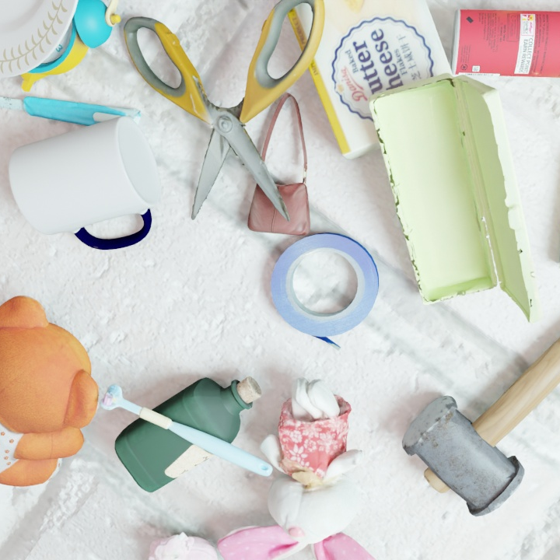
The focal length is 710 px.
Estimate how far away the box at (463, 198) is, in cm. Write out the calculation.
Endpoints: (465, 76), (528, 320)
Real size ~ 19.4 cm
Apparent size = sqrt((528 - 465)**2 + (320 - 76)**2) = 252 px
Depth = focal length * real size / apparent size = 710 * 19.4 / 252 = 54.7 cm
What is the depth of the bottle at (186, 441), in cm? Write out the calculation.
Endpoints: (101, 405), (258, 384)
Real size ~ 14.2 cm
Apparent size = sqrt((258 - 101)**2 + (405 - 384)**2) = 158 px
Depth = focal length * real size / apparent size = 710 * 14.2 / 158 = 63.8 cm
